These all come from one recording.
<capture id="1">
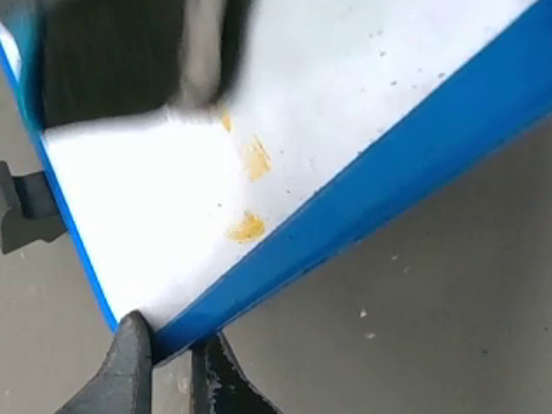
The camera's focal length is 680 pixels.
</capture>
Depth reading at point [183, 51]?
0.073 m
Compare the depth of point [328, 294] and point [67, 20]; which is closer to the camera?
point [67, 20]
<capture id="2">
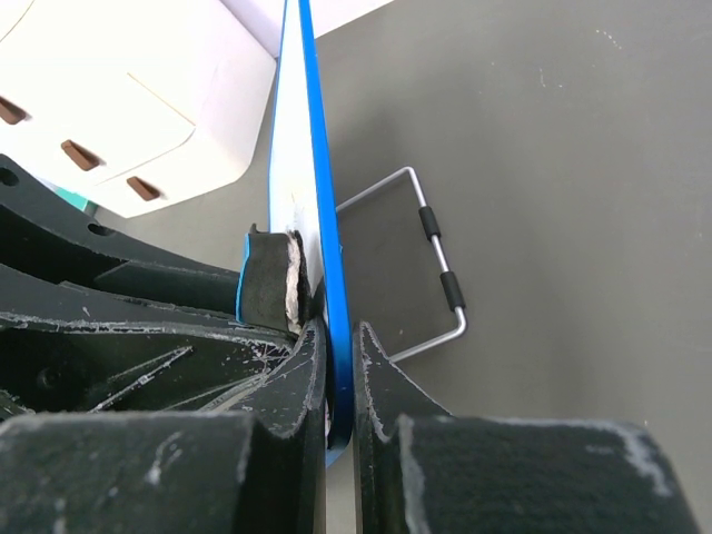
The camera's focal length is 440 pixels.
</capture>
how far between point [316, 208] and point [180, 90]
0.353 m
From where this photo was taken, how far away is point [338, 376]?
0.096 m
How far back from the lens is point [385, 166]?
0.379 m
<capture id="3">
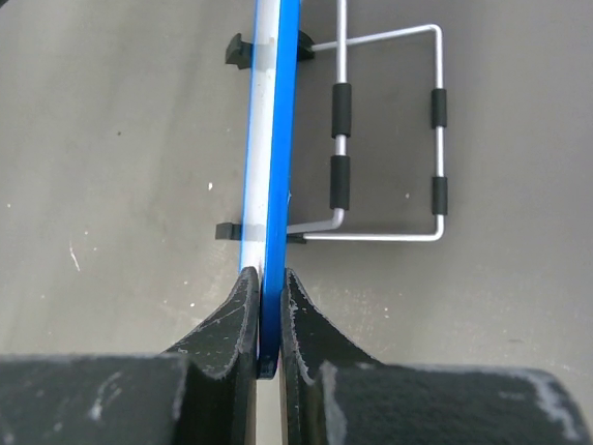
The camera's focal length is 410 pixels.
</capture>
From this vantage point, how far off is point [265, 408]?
0.089 m
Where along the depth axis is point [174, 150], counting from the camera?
0.373 m
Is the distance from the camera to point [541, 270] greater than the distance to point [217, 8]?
no
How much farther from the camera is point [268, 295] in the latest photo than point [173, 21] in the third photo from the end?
0.045 m
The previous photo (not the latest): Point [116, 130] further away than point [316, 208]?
yes
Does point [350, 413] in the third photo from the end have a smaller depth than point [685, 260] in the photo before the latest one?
yes
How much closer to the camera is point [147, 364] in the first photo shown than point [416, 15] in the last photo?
0.189 m
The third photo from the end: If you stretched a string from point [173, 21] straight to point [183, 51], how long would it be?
0.004 m
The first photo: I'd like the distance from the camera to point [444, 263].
0.153 m
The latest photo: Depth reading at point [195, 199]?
0.362 m
